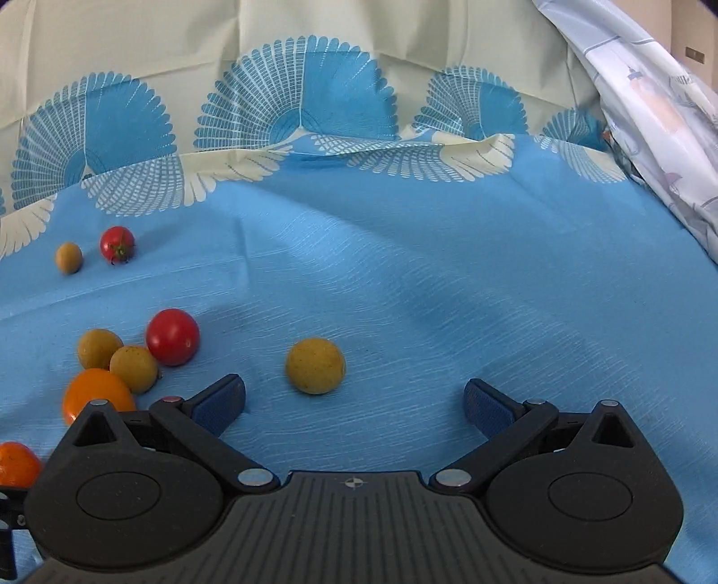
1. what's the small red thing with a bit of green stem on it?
It looks like a cherry tomato.
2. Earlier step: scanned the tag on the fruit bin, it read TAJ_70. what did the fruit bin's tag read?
TAJ_70
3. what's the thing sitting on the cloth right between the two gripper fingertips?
It's a small round tan fruit that looks like a longan.
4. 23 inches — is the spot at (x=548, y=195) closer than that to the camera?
yes
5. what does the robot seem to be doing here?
It looks like it's reaching to pick up a small round fruit from the cloth.
